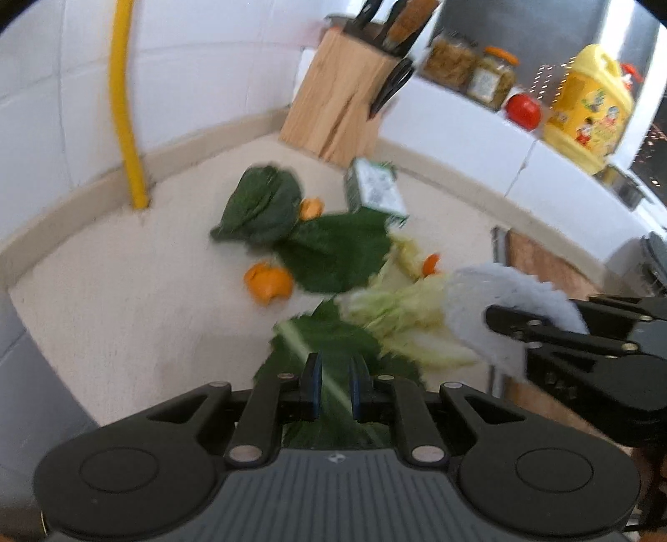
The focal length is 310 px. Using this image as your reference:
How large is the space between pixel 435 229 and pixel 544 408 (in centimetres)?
27.7

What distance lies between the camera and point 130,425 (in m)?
0.06

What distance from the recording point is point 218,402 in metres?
0.08

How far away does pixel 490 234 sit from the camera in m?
0.45

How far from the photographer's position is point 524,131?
0.41 meters

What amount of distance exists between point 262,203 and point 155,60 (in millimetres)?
233

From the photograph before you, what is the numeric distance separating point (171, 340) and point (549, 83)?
0.74 meters

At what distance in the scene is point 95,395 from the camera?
160 mm

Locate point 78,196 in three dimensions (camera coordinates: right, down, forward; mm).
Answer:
(-270, -98, 233)

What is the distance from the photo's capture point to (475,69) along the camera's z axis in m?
0.41

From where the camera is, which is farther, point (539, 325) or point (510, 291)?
point (510, 291)

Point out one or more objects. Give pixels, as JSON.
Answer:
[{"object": "green leaf", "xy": [333, 355]}]

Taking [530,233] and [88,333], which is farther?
[530,233]

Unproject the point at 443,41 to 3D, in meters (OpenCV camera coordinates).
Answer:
(0.188, -0.433, 0.388)

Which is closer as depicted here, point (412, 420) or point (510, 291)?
point (412, 420)

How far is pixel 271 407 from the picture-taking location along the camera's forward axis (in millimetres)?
80

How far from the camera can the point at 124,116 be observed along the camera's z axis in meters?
0.23

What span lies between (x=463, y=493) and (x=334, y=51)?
19.44 inches
